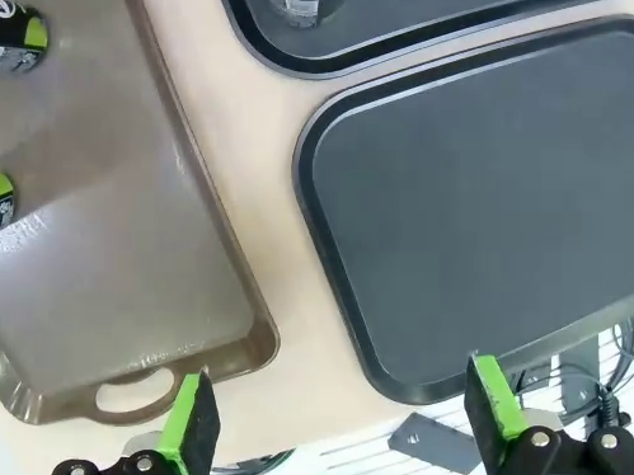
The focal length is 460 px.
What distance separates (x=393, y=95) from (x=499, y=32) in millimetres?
96

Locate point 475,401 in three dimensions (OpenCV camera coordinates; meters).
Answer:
(0.044, 0.046, 0.117)

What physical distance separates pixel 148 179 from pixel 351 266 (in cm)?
16.4

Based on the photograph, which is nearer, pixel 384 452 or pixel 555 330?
pixel 555 330

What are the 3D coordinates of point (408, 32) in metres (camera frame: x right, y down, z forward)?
(0.063, -0.143, 0.294)

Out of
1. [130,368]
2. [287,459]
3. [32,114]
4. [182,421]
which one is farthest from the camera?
[287,459]

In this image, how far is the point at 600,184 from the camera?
0.335 m

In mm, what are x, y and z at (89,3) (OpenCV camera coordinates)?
(-163, -169, 272)

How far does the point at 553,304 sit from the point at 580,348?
269 mm

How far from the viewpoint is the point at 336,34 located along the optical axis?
0.293 m

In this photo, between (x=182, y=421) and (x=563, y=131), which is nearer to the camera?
(x=182, y=421)

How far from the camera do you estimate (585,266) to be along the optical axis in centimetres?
35.8

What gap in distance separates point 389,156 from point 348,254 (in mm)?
79

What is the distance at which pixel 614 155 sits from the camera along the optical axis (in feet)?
1.077

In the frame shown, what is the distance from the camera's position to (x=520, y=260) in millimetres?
352

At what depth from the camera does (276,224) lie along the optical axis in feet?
1.093

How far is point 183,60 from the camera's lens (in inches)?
11.56

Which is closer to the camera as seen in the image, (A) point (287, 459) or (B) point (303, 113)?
(B) point (303, 113)

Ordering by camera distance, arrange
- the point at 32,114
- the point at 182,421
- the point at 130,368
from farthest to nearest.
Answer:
the point at 130,368, the point at 32,114, the point at 182,421

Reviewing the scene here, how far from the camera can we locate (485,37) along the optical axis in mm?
297

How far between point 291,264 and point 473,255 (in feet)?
0.469

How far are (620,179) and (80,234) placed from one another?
447 millimetres

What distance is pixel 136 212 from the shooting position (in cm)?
32.1
